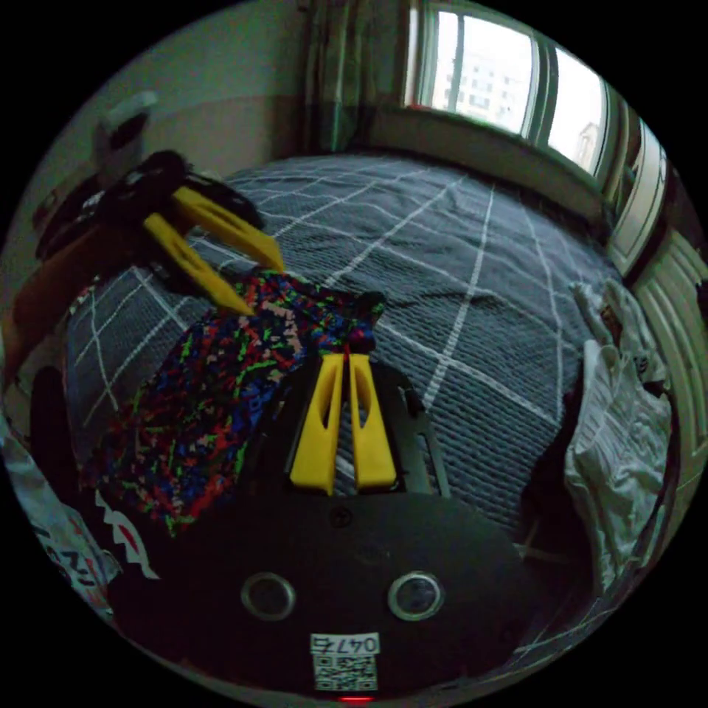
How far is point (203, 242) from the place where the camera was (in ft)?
1.099

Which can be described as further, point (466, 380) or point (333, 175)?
point (333, 175)

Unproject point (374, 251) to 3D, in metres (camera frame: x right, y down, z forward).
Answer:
(0.030, -0.182, 0.319)

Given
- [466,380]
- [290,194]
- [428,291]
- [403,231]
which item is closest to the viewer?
[466,380]

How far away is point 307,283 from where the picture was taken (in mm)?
261

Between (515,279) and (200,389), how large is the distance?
520 millimetres

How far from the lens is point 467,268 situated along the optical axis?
0.317 m

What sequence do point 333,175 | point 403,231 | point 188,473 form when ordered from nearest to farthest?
point 188,473, point 403,231, point 333,175

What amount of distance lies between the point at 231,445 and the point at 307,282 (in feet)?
0.701

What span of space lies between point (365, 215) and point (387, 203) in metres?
0.119

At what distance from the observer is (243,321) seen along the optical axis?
21.6 cm

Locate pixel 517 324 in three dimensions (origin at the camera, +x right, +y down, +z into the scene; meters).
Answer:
(0.244, -0.055, 0.256)

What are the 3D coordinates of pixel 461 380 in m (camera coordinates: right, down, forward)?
(0.115, 0.022, 0.210)

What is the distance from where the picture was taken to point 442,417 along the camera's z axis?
0.622ft

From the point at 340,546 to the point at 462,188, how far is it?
110.0 cm

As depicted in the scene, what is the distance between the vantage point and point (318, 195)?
0.457m

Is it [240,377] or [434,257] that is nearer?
[240,377]

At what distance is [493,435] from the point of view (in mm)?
179

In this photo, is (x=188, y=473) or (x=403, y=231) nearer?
(x=188, y=473)

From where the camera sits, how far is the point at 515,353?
0.753 feet

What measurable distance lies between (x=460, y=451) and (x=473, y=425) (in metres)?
0.032

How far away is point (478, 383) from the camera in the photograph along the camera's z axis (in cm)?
20.8

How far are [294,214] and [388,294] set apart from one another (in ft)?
1.065
